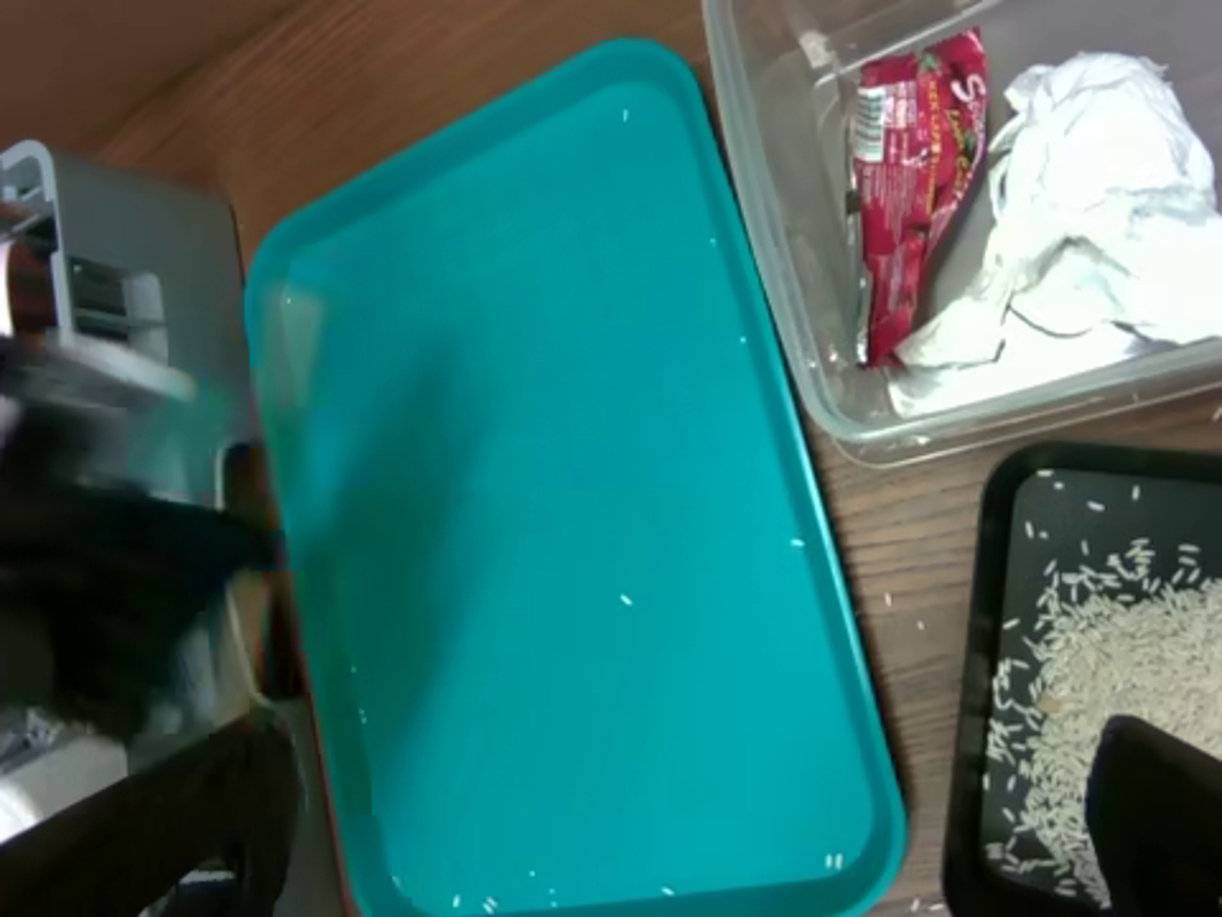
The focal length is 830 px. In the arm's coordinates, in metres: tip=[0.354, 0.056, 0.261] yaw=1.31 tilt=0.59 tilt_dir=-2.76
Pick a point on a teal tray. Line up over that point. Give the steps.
Teal tray: pixel (604, 737)
Going straight down, the gripper lands at: (932, 562)
Offset right in the image ≈ -0.153 m
Offset up in the image ≈ -0.091 m
Image right, in the arm's axes = (cos(yaw), sin(yaw)) = (cos(1.31), sin(1.31)) = (0.258, 0.966)
Image up, in the arm's axes = (-sin(yaw), cos(yaw)) = (-0.966, 0.258)
Move = offset right × image right + offset up × image up = -0.153 × (0.258, 0.966) + (-0.091) × (-0.966, 0.258) = (0.048, -0.171) m
New position = tip + move = (0.354, 0.056) + (0.048, -0.171) = (0.402, -0.115) m
Distance to move = √(0.048² + (-0.171)²) = 0.178 m
Lined up already (within 0.02 m)? 0.178 ≥ 0.02, so no
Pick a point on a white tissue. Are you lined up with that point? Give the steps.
White tissue: pixel (1118, 250)
Going straight down, the gripper lands at: (932, 562)
Offset right in the image ≈ 0.068 m
Offset up in the image ≈ 0.117 m
Image right, in the arm's axes = (cos(yaw), sin(yaw)) = (cos(1.31), sin(1.31)) = (0.258, 0.966)
Image up, in the arm's axes = (-sin(yaw), cos(yaw)) = (-0.966, 0.258)
Move = offset right × image right + offset up × image up = 0.068 × (0.258, 0.966) + 0.117 × (-0.966, 0.258) = (-0.095, 0.096) m
New position = tip + move = (0.354, 0.056) + (-0.095, 0.096) = (0.259, 0.152) m
Distance to move = √((-0.095)² + 0.096²) = 0.135 m
Lined up (within 0.02 m)? 0.135 ≥ 0.02, so no
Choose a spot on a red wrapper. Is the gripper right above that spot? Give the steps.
Red wrapper: pixel (920, 92)
Going straight down, the gripper lands at: (932, 562)
Offset right in the image ≈ -0.002 m
Offset up in the image ≈ 0.190 m
Image right, in the arm's axes = (cos(yaw), sin(yaw)) = (cos(1.31), sin(1.31)) = (0.258, 0.966)
Image up, in the arm's axes = (-sin(yaw), cos(yaw)) = (-0.966, 0.258)
Move = offset right × image right + offset up × image up = -0.002 × (0.258, 0.966) + 0.190 × (-0.966, 0.258) = (-0.184, 0.047) m
New position = tip + move = (0.354, 0.056) + (-0.184, 0.047) = (0.170, 0.103) m
Distance to move = √((-0.184)² + 0.047²) = 0.190 m
Lined up (within 0.02 m)? 0.190 ≥ 0.02, so no
